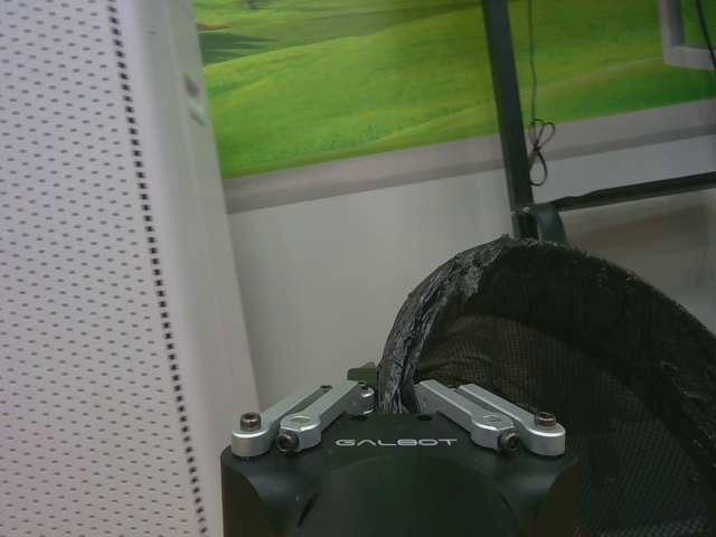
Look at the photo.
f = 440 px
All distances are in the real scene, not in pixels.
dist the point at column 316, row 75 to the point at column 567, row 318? approximately 94.2 centimeters
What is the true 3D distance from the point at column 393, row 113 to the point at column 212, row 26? approximately 47.8 centimeters
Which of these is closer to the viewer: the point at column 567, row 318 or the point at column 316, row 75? the point at column 567, row 318
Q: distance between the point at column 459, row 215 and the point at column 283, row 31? approximately 60.3 centimeters
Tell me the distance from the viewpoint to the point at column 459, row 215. approximately 105.7 centimeters
